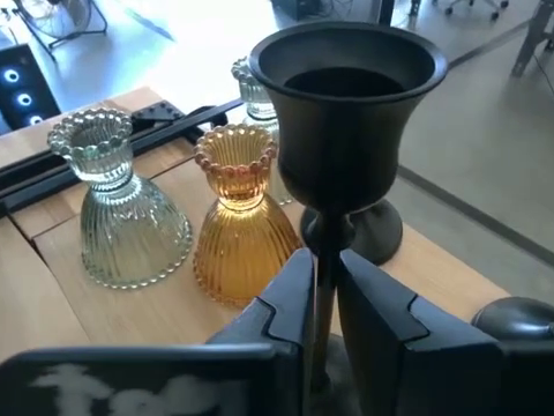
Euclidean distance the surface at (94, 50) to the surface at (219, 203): 3.24m
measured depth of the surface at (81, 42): 2.99m
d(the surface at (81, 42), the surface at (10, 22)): 0.44m
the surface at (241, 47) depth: 2.89m
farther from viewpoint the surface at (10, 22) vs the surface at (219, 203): the surface at (10, 22)
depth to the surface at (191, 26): 3.21m
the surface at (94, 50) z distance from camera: 2.89m
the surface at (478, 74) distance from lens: 2.53m
